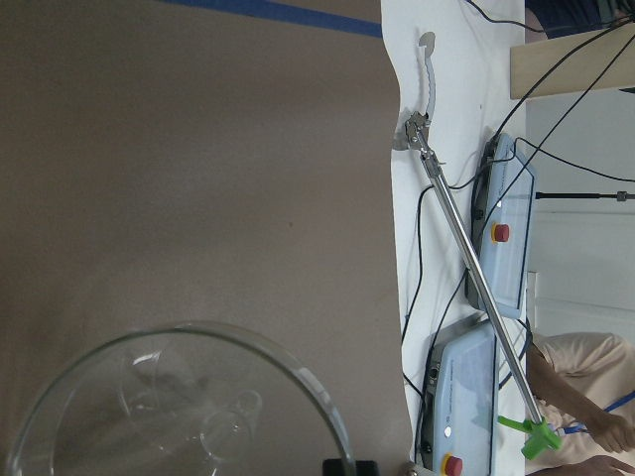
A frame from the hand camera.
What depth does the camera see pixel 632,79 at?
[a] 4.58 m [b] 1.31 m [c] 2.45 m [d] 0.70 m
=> [d]
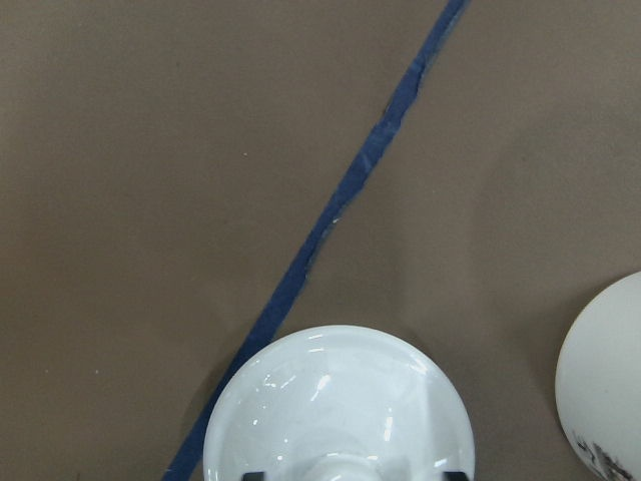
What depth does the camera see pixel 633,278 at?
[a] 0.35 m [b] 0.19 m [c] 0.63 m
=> [b]
